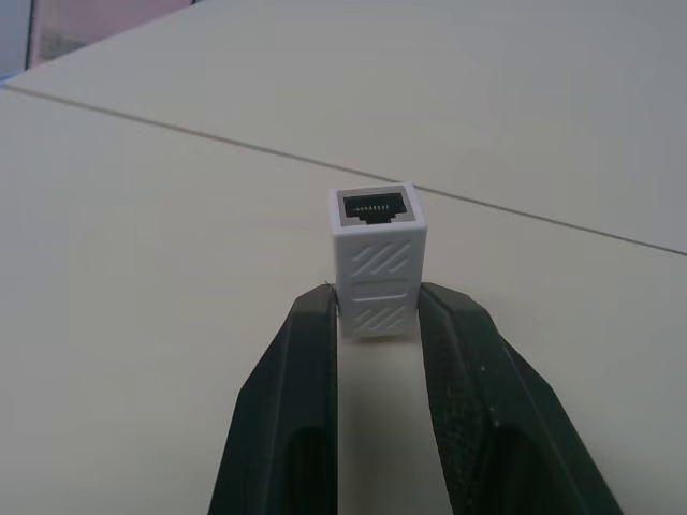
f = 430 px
Question: does the point at column 322, row 343 exceed 5.6in in distance from the camera
(yes/no)
Answer: No

Question: Need the farther of the point at column 596, row 223 and the point at column 473, row 396 from the camera.
Answer: The point at column 596, row 223

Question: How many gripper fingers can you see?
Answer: Two

Question: How far off is the white coupler near column 376, row 261 from whoever took this picture, in inches?
Answer: 3.6in

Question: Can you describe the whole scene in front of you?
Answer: My two dark gripper fingers are on either side of a small white block with a socket in its top. It is above a plain, pale surface with a thin dark line running across it. Something pink and blue is partly visible in the top left corner.

Question: the point at column 448, row 464 further than 1in from cam
(yes/no)
Answer: Yes

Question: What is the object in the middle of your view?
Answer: A white network cable coupler

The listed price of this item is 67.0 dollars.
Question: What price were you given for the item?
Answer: 67.0 dollars

